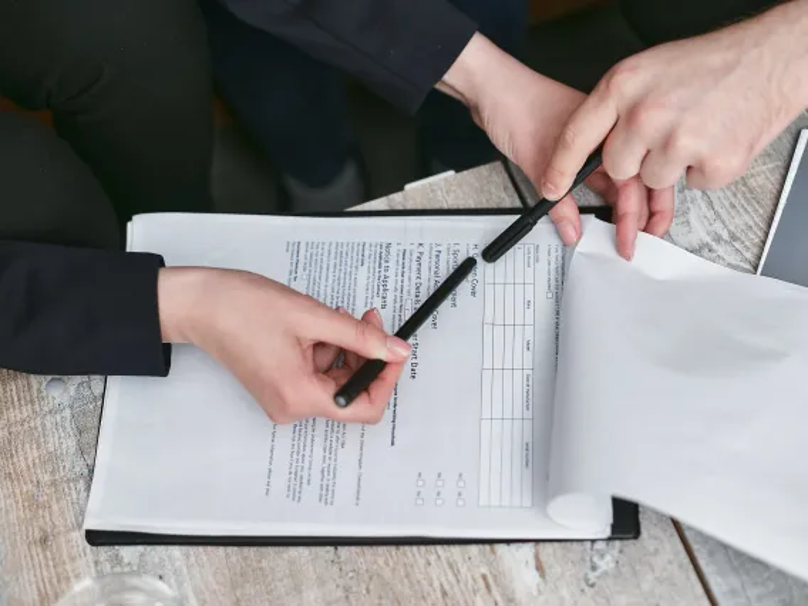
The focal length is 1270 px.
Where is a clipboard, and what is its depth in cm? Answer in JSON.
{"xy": [618, 505], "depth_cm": 74.4}
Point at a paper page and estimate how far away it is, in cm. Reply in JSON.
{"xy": [333, 467], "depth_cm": 76.6}
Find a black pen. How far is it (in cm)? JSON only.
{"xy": [403, 333], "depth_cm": 78.5}
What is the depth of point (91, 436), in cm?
79.9
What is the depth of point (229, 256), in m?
0.84
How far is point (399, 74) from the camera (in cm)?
87.1
